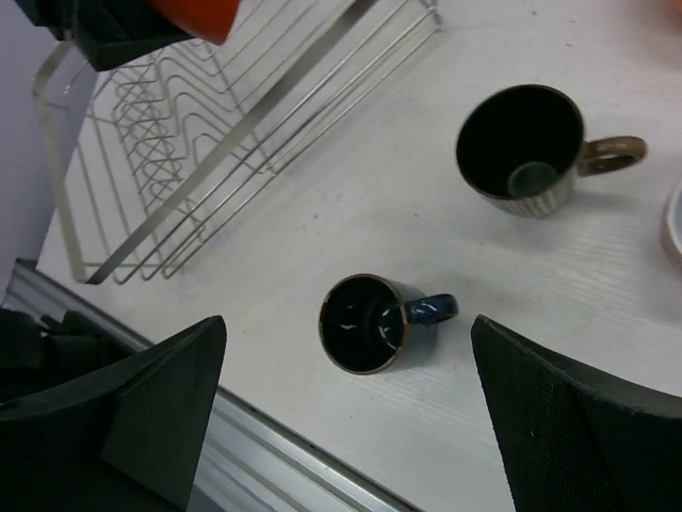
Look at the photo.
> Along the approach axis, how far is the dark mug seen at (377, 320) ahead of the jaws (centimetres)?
Looking down the gripper's axis, the fingertips are behind the dark mug seen at (377, 320) by 9 centimetres.
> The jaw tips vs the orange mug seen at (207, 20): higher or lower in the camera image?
In the camera image, the jaw tips appear lower than the orange mug seen at (207, 20).
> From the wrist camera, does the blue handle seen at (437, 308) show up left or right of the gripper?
For alignment with the blue handle seen at (437, 308), the direction of travel is right.
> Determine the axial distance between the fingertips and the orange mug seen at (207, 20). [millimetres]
The remaining forward travel before the fingers are even with the orange mug seen at (207, 20) is 185 millimetres.
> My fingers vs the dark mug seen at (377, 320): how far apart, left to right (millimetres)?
In the left-right direction, the dark mug seen at (377, 320) is displaced from the claw by 23 millimetres to the right.
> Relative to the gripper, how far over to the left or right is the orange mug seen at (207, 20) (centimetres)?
I need to move sideways to line up with the orange mug seen at (207, 20), and the move is 8 centimetres to the left.
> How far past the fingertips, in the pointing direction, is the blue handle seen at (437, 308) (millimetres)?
Moving straight along its axis, the tool tip reaches the level of the blue handle seen at (437, 308) after 57 millimetres.
